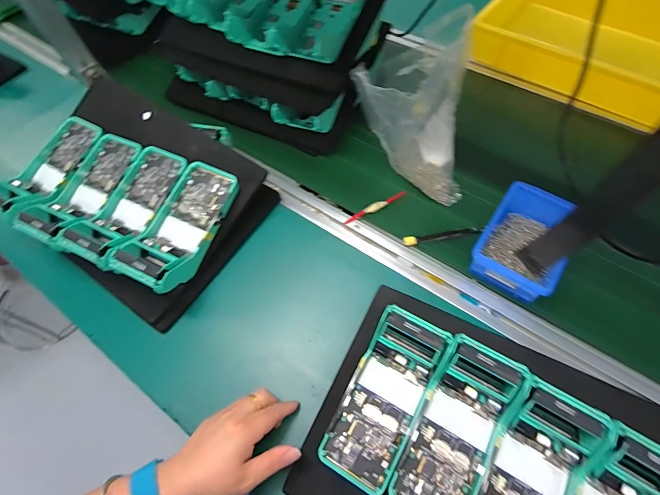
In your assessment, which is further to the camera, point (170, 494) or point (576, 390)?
point (576, 390)

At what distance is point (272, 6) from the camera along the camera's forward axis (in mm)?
570

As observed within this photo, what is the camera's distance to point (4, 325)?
1.294 m

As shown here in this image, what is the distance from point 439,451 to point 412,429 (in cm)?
3.4

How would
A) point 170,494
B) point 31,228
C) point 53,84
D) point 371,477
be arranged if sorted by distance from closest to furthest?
point 170,494 < point 371,477 < point 31,228 < point 53,84

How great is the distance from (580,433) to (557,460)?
0.116ft

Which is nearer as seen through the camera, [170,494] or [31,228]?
[170,494]

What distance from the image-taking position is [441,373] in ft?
1.249

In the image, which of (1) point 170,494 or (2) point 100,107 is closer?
(1) point 170,494

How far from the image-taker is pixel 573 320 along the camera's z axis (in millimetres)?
767

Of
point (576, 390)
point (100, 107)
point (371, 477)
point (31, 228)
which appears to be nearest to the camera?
point (371, 477)

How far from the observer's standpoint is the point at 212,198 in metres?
0.497

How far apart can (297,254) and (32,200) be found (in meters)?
0.366

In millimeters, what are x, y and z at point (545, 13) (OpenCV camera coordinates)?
(474, -515, 761)

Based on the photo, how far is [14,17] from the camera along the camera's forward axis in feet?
2.890

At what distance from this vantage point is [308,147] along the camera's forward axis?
617mm

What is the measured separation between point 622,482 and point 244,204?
1.646 feet

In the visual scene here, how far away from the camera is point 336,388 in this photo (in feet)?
1.374

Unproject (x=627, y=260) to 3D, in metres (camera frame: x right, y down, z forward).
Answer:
(0.599, 0.025, 0.711)

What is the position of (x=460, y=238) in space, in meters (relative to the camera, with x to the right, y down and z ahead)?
(0.184, -0.014, 0.504)

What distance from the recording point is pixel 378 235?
0.529m

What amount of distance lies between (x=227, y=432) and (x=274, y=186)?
0.358 metres

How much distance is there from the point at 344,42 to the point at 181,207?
332mm
